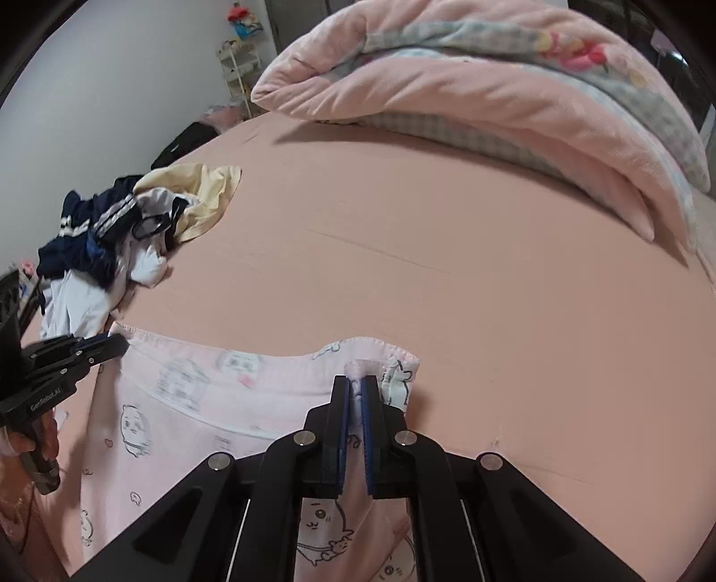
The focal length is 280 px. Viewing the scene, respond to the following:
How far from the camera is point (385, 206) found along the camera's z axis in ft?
1.054

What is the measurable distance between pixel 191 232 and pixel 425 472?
1.417ft

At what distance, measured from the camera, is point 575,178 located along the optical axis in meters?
0.293

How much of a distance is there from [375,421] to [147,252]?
0.401 metres

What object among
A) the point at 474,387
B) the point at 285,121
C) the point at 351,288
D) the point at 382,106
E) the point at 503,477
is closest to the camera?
the point at 503,477

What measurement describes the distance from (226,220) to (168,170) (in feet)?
0.639

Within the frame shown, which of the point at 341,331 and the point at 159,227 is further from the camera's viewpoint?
the point at 159,227

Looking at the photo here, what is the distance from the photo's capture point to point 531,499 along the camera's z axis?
4.7 centimetres

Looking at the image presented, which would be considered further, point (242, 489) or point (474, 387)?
point (474, 387)

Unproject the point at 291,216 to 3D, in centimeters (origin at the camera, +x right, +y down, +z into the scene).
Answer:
(-8.3, -12.6, 33.9)

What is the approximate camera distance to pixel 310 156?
46.6 cm

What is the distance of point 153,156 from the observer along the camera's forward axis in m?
1.289

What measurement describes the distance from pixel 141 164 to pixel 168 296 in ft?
6.079

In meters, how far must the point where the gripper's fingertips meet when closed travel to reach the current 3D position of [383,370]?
0.020

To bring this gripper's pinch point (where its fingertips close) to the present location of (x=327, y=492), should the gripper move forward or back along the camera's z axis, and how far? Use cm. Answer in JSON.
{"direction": "back", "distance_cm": 6.5}

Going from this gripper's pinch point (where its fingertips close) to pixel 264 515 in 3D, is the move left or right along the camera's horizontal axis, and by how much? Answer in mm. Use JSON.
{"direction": "left", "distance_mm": 21}

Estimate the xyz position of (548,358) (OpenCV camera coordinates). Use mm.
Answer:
(153, 36, 178)

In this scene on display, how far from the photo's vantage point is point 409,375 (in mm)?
141

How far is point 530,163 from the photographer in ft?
1.108

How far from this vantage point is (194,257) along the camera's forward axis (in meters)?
0.327

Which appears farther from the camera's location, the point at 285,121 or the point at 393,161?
the point at 285,121

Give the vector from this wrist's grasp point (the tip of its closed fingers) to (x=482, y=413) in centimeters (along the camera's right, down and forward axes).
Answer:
(8.5, 3.2, 3.6)

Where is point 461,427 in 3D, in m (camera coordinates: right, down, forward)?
(0.070, 0.076, 0.162)

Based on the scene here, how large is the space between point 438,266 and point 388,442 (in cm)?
20.3

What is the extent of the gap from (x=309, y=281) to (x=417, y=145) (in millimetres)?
371

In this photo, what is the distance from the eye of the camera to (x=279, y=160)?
1.592ft

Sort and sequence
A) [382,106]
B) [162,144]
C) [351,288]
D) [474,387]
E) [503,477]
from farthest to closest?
1. [162,144]
2. [382,106]
3. [351,288]
4. [474,387]
5. [503,477]
